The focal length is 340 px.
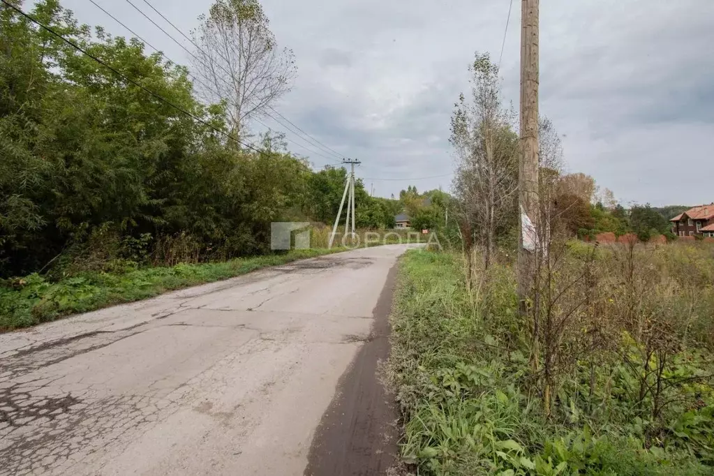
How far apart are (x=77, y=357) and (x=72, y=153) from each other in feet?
16.0

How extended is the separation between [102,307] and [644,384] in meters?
7.42

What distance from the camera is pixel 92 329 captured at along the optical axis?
15.7ft

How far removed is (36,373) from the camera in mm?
3408

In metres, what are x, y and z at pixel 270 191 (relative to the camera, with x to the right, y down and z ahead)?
(-3.51, -1.88, 13.87)

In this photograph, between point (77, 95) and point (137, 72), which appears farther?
point (137, 72)

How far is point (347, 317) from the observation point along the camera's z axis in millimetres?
5871

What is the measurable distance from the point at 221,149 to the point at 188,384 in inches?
392

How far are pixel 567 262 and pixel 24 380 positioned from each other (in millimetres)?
5476

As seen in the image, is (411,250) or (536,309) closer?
(536,309)

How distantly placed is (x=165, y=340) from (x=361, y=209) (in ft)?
139

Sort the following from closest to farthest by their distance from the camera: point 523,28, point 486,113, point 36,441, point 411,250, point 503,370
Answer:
point 36,441 < point 503,370 < point 523,28 < point 486,113 < point 411,250

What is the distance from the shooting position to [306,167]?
16.6 metres

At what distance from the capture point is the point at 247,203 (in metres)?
13.2

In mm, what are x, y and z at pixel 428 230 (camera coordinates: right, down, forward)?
(6434, -662, 30938)

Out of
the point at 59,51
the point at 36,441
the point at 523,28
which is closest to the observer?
the point at 36,441

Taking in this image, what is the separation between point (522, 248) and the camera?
3.88 m

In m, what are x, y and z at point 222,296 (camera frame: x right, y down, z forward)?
(-2.81, 1.22, 7.19)

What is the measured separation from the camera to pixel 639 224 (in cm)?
618

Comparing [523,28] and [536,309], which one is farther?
[523,28]

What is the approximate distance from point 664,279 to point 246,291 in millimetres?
8285

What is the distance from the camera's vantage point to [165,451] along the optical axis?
7.52 ft

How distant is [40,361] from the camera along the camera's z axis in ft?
12.2
